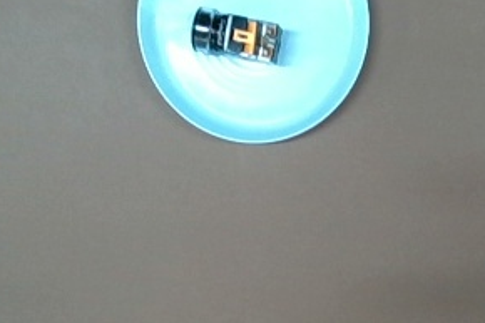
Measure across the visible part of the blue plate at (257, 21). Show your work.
True size ≈ 18.5 cm
Edge pixels: (137, 21), (368, 21)
Apparent size = 368 - 137 = 231 px
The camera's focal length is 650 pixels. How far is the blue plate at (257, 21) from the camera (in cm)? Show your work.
Depth = focal length × true size / apparent size = 650 × 18.5 / 231 = 52.1 cm
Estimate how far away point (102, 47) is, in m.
0.538
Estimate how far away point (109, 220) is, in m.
0.569
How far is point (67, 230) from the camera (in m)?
0.572
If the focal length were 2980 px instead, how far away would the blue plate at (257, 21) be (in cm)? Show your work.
Depth = focal length × true size / apparent size = 2980 × 18.5 / 231 = 238.7 cm
